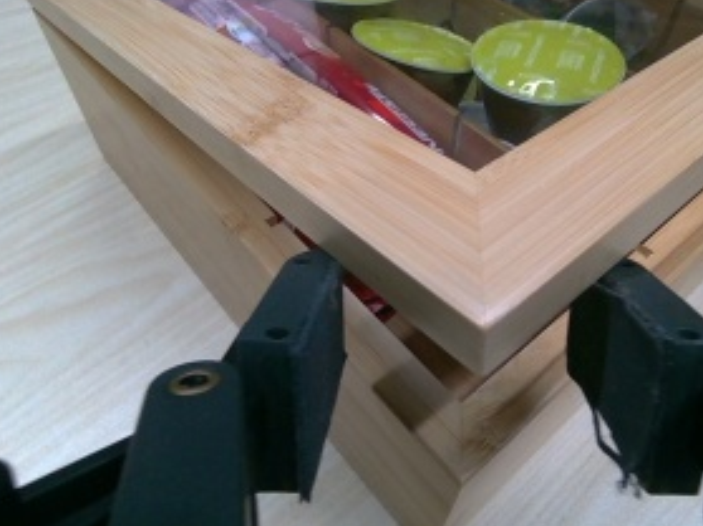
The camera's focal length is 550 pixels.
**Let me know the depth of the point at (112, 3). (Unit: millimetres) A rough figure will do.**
Approx. 184 mm

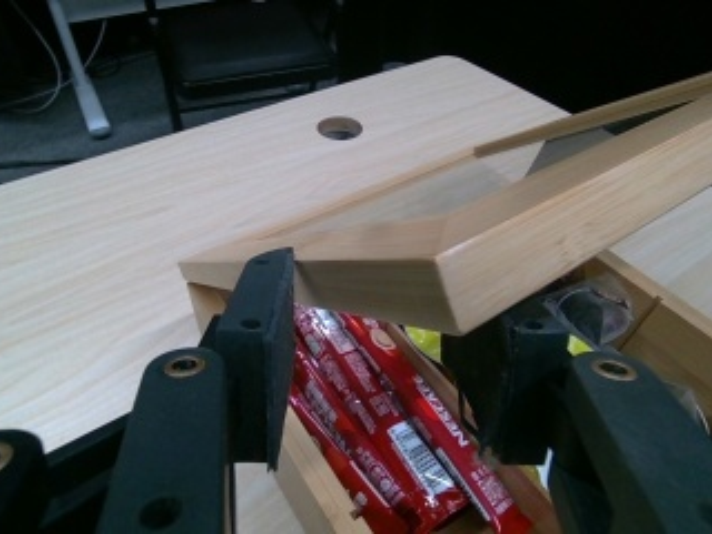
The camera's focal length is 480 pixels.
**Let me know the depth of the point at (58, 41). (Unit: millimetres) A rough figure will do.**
Approx. 1781 mm

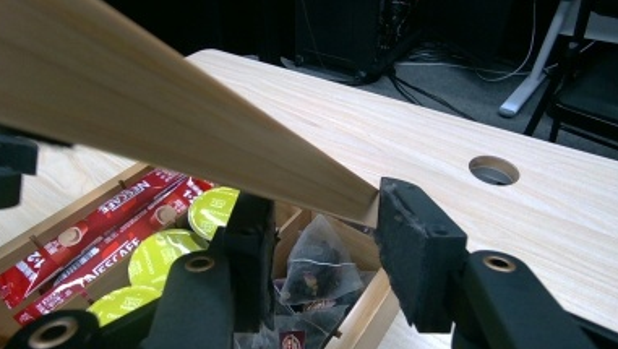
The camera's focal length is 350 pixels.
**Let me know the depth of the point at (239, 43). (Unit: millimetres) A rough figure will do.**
Approx. 1781 mm

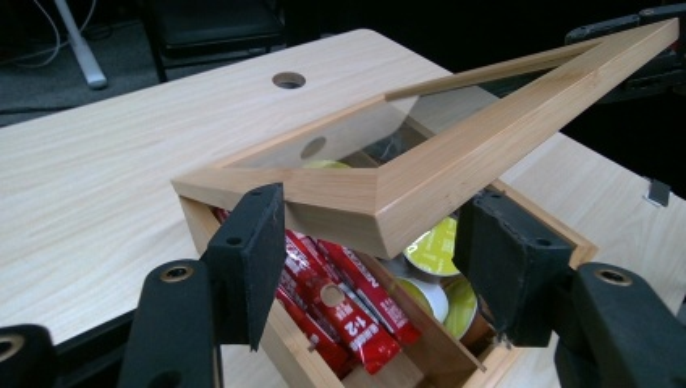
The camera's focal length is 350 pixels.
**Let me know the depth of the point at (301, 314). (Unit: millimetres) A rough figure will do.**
Approx. 217 mm

